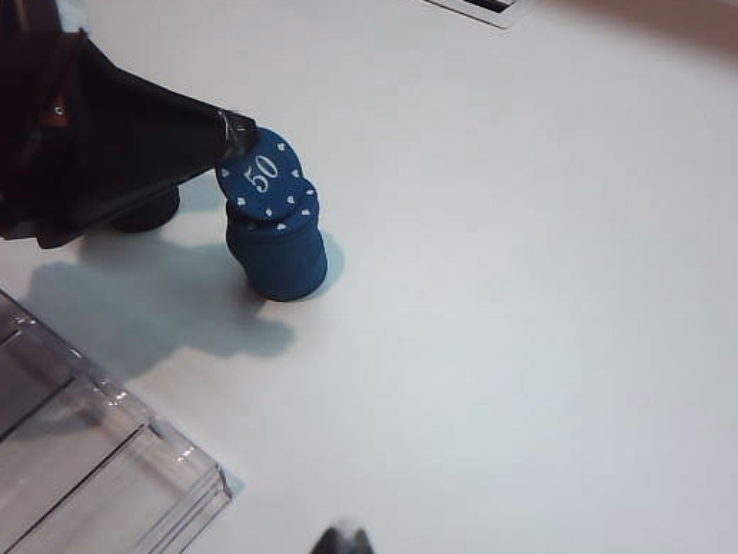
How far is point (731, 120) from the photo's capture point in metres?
0.37

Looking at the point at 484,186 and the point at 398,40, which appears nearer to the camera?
the point at 484,186

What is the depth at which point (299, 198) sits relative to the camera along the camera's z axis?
27.2cm

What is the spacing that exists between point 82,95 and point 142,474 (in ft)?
0.46

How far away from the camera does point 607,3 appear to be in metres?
0.46

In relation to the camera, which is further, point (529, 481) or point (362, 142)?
point (362, 142)

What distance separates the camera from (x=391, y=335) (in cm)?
29.1

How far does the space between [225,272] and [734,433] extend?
0.23m

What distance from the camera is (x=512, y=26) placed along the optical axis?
1.474 feet

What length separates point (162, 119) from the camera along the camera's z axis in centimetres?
23.1

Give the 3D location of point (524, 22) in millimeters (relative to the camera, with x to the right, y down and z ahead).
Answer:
(109, -179, 452)

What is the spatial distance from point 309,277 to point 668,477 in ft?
0.56

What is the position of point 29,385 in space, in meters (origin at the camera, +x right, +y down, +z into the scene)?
(-0.144, 0.046, 0.288)

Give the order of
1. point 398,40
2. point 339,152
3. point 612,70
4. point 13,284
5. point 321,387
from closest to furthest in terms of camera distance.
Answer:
1. point 321,387
2. point 13,284
3. point 339,152
4. point 612,70
5. point 398,40

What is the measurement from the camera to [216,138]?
24.5 centimetres

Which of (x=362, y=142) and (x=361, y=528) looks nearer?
(x=361, y=528)

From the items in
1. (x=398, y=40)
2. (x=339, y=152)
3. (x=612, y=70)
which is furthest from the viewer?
(x=398, y=40)

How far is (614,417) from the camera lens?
0.26 metres

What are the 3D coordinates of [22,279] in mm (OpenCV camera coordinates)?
(-168, 1, 328)

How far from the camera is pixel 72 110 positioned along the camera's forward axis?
19.2cm

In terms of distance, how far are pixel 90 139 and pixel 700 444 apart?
24.4 centimetres

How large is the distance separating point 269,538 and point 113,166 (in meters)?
0.14

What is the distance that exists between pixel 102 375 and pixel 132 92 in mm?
129
